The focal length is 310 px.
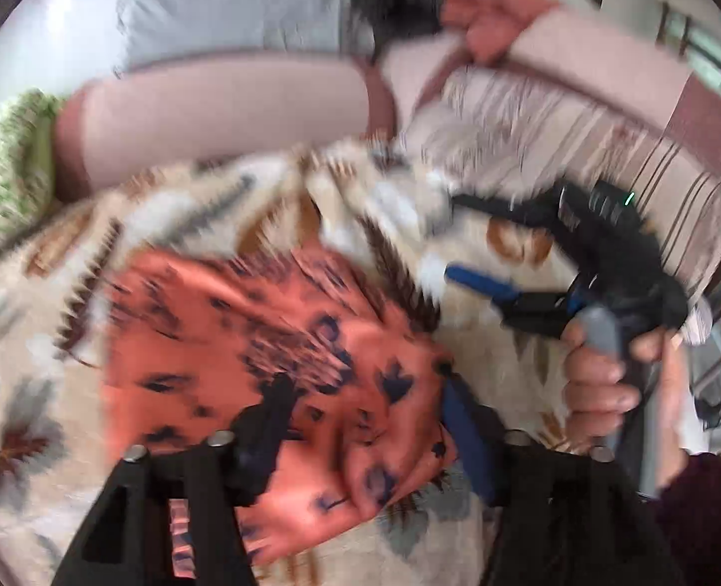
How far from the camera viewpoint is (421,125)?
2.157 feet

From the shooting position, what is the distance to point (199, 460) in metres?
0.072

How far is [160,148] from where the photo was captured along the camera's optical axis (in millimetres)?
439

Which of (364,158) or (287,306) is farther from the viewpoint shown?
(364,158)

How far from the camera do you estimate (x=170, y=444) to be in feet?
0.477

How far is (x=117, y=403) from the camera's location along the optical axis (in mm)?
152

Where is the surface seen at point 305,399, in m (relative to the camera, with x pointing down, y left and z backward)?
(0.069, 0.036, -0.188)

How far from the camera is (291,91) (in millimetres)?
535

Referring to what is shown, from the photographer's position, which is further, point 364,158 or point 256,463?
point 364,158

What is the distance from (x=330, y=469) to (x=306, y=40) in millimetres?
804

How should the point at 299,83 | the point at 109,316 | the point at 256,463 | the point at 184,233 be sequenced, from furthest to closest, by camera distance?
the point at 299,83 > the point at 184,233 > the point at 109,316 > the point at 256,463

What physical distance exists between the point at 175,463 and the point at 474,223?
518 millimetres

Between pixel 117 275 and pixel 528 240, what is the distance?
22.70 inches

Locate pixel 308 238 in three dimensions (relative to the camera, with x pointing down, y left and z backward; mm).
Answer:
(-70, 68, -387)

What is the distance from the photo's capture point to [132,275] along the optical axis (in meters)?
0.246

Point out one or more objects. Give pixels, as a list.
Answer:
- leaf-print blanket [27, 306]

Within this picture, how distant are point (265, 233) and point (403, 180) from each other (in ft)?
0.952

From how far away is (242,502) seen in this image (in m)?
0.068
